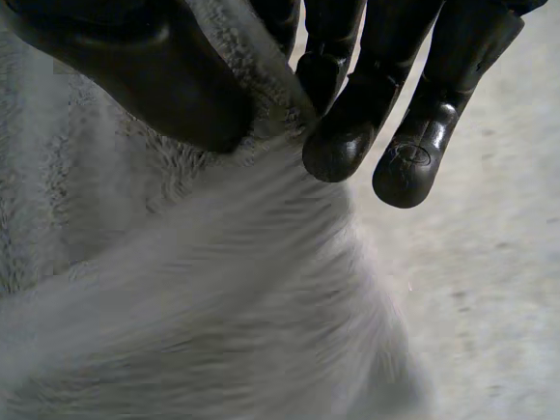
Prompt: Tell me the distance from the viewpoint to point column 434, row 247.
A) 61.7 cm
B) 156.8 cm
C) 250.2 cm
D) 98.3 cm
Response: A)

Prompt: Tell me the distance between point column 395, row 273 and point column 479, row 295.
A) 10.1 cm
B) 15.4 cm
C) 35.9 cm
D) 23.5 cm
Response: B)

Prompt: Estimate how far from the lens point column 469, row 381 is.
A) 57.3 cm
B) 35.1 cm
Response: A)

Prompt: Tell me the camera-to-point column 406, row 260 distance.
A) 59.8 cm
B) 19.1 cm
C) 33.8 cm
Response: A)

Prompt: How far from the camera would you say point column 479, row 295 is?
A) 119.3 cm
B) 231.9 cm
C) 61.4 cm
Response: C)

